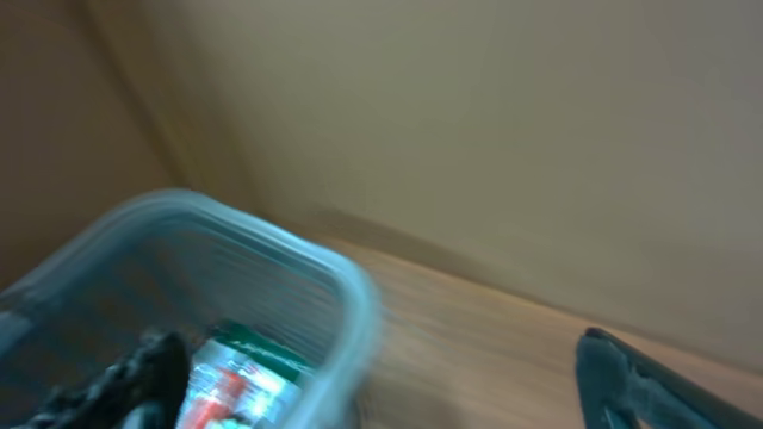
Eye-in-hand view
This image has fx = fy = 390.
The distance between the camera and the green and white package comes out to 518 mm.
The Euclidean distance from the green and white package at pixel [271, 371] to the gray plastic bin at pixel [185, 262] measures 183 mm.
